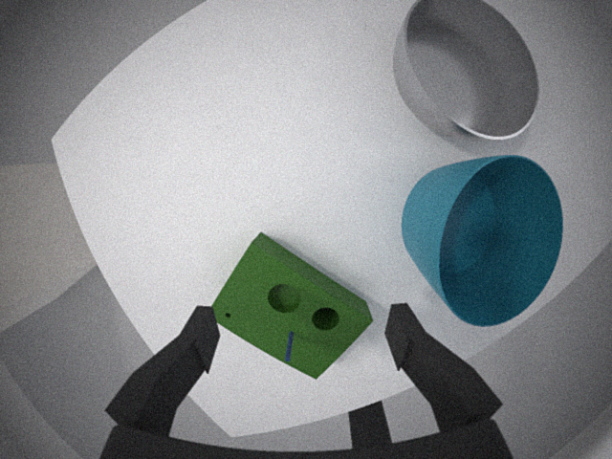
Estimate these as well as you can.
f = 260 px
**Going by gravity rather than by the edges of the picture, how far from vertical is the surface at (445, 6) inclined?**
approximately 5°

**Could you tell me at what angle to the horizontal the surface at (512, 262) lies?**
approximately 86°

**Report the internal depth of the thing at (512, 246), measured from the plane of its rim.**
approximately 9.2cm

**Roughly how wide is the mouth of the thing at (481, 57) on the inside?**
approximately 13.2cm

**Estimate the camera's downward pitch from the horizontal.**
approximately 78°

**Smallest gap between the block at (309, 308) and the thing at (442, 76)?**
approximately 16.4cm

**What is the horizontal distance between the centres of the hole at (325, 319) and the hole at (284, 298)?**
approximately 4.0cm

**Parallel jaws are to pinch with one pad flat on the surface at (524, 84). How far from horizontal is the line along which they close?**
approximately 3°

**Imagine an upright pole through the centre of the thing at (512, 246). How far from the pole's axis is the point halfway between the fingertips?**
approximately 14.8cm

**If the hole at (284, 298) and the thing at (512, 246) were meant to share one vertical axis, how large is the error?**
approximately 17.2cm

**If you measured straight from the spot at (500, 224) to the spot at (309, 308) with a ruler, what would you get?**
approximately 21.0cm

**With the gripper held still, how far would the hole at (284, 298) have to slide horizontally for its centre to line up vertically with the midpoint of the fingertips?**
approximately 2.7cm

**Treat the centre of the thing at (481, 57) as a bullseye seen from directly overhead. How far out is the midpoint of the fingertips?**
approximately 23.0cm

